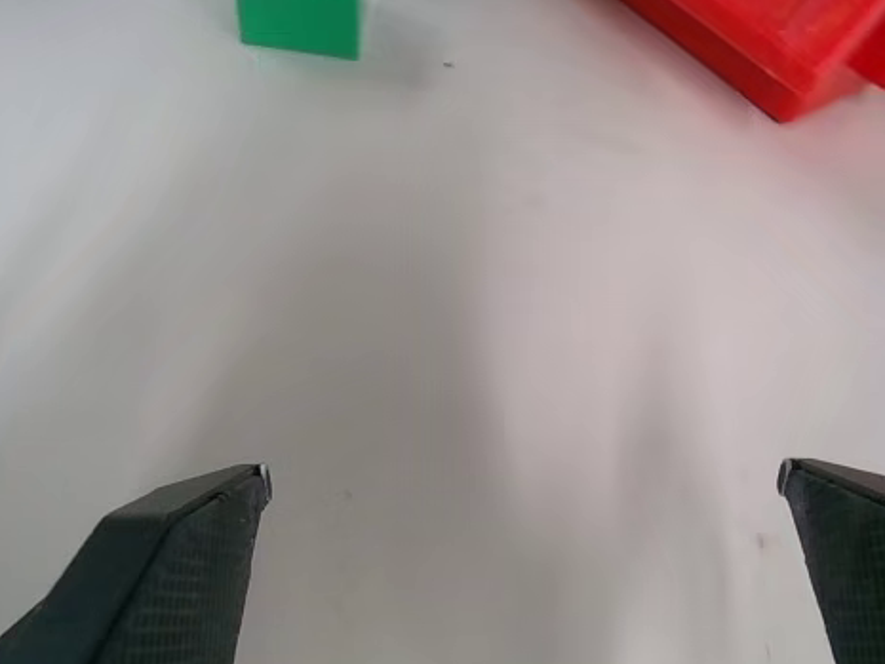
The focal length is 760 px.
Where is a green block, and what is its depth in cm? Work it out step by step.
Pixel: (299, 6)
Edges: (236, 15), (362, 15)
Apparent span = 362 - 236 = 126 px
Actual span ≈ 3.3 cm
Distance = focal length * actual span / apparent span = 760 * 3.3 / 126 = 19.9 cm
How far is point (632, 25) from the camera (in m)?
0.240
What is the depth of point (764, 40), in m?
0.198
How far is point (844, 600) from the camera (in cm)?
8.6
